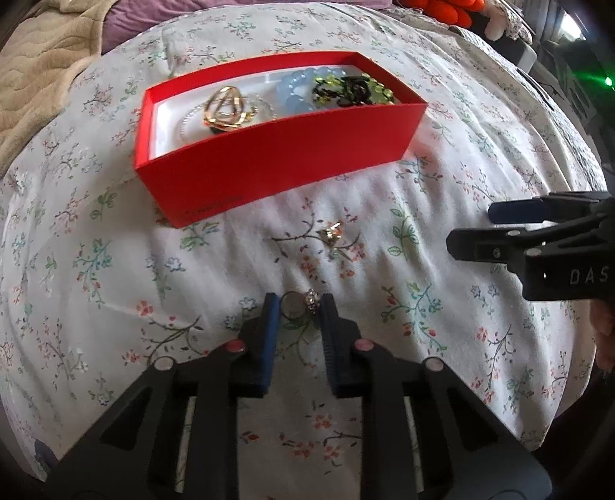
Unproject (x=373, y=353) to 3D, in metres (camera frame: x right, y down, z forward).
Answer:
(0.026, 0.038, 0.073)

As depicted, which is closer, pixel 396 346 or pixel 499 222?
pixel 396 346

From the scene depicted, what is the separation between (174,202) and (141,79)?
25.1 centimetres

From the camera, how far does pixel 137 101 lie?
18.7 cm

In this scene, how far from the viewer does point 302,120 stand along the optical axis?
105mm

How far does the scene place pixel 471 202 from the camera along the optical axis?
0.495 feet

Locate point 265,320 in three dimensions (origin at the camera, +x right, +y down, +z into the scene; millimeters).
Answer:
(-14, 33, 95)

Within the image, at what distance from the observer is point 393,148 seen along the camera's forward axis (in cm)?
15.3

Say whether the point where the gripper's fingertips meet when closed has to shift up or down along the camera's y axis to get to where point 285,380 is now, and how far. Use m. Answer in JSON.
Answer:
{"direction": "down", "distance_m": 0.035}

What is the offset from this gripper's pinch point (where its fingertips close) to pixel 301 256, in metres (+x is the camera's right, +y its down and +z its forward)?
(0.002, -0.027, 0.002)

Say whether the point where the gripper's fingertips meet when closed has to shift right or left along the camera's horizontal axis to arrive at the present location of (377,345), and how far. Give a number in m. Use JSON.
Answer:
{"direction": "right", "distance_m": 0.029}

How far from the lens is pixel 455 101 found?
21.8 centimetres

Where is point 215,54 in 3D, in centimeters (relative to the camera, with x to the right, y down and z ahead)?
(-10.5, -24.0, 21.7)

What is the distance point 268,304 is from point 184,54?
1.055 ft

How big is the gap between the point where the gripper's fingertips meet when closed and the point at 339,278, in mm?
28

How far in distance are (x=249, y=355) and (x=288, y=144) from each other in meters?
0.100

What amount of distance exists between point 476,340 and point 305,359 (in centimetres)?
11.0

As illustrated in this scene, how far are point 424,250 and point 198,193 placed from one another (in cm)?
14.0

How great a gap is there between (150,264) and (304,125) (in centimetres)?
11.7

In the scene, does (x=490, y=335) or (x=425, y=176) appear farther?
(x=425, y=176)

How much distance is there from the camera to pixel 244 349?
3.01 inches

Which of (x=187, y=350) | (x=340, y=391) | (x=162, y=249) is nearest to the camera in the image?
(x=340, y=391)

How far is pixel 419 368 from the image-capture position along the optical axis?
2.65 inches

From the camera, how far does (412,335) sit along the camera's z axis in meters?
0.110

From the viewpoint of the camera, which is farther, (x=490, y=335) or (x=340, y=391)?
(x=490, y=335)

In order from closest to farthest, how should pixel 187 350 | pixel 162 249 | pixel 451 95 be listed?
pixel 187 350 < pixel 162 249 < pixel 451 95

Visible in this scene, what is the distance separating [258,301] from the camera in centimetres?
12.2
